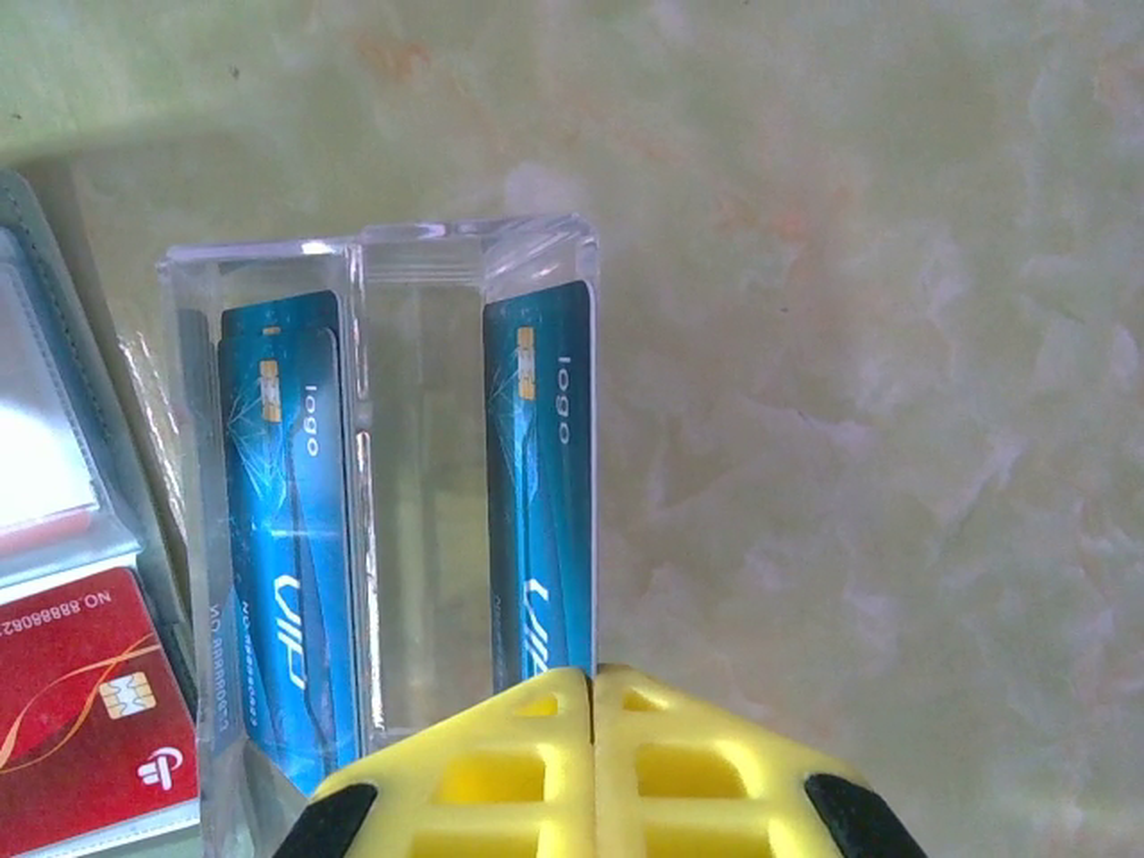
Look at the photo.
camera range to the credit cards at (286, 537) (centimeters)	13.7
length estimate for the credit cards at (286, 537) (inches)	3.9
